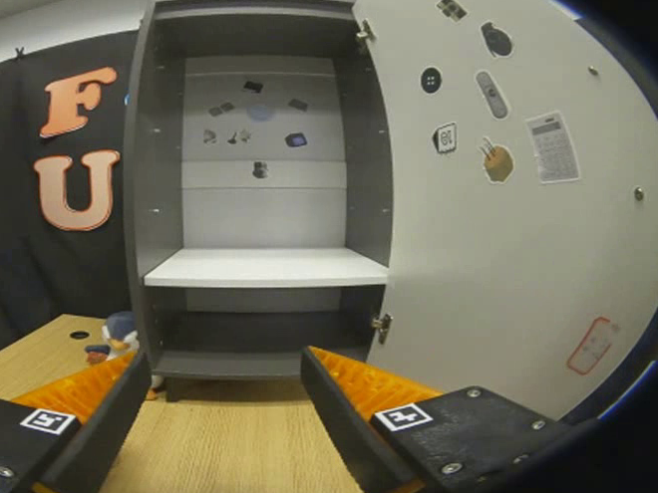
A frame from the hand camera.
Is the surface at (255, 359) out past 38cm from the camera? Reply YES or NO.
YES
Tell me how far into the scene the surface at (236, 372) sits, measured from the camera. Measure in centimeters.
Maybe 45.5cm.
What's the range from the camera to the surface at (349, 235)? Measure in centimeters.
That's 72.9cm.
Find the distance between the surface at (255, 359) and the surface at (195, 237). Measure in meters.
Around 0.351m.
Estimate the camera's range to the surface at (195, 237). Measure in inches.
I'd say 26.7in.
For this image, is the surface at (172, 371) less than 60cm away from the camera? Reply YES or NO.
YES
